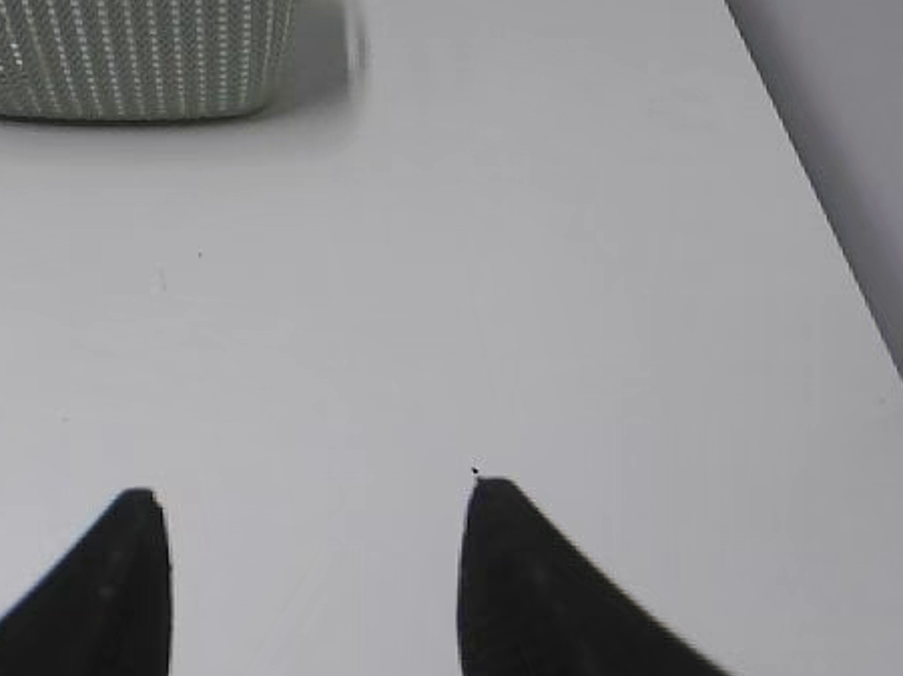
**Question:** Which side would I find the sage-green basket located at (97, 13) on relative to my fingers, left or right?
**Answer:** left

